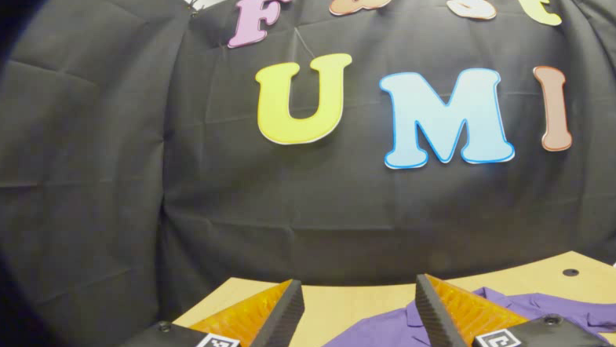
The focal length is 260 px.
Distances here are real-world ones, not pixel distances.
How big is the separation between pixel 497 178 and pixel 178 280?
135.5cm

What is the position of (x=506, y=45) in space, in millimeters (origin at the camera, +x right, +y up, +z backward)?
(727, 568, -608)

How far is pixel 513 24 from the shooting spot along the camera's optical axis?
1.940 feet

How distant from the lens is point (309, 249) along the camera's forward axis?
78.8cm

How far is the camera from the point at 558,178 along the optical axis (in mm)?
530

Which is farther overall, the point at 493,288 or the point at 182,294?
the point at 182,294

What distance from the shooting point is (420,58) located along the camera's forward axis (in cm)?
72.6

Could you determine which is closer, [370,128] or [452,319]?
[452,319]

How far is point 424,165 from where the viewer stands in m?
0.690

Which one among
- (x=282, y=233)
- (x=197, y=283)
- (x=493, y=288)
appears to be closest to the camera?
(x=493, y=288)

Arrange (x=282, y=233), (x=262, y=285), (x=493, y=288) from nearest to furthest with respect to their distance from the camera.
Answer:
(x=493, y=288) → (x=262, y=285) → (x=282, y=233)

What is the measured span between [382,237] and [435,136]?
38.9cm

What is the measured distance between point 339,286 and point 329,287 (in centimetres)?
8.6

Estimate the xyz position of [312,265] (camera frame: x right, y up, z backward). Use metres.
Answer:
(0.005, -0.347, -0.784)

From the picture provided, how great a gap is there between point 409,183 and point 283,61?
691mm

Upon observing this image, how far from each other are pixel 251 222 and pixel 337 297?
408mm

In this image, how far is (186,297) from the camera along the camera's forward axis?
0.951 m

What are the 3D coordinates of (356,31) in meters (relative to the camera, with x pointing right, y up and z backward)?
(0.162, 0.629, -0.816)

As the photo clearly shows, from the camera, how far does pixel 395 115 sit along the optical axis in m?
0.730

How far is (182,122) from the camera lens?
98.9 cm

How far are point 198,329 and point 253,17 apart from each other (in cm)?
132.3

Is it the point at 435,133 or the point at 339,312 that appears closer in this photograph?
the point at 339,312

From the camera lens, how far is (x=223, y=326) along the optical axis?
90mm
